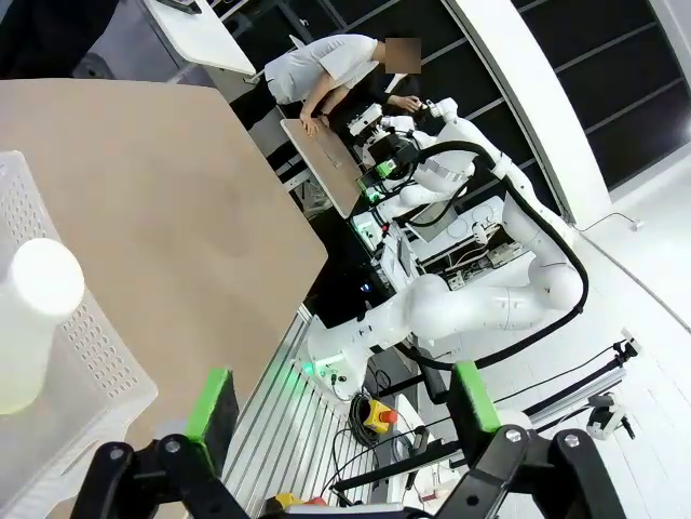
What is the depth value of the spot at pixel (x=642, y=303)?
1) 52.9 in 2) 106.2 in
2
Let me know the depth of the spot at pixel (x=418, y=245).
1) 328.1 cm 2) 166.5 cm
1
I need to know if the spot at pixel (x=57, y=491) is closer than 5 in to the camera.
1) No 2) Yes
1
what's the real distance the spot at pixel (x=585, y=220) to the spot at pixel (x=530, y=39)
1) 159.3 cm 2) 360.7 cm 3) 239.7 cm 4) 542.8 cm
3
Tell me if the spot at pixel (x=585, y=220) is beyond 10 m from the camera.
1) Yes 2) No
2
